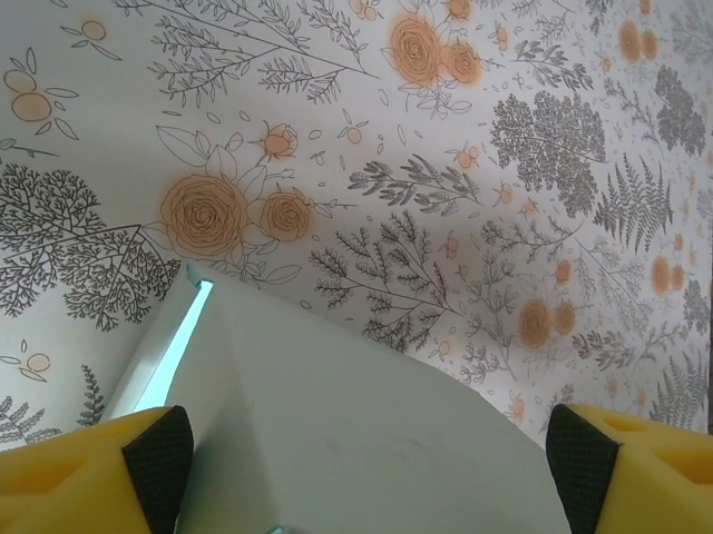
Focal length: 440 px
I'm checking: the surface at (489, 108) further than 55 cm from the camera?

No.

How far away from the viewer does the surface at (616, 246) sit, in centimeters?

About 40.9 cm.

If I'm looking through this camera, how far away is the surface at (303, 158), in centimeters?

About 23.5 cm.

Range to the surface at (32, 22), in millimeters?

About 172 mm.

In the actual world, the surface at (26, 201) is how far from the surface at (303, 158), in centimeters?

About 12.5 cm.

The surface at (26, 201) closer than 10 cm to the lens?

No.

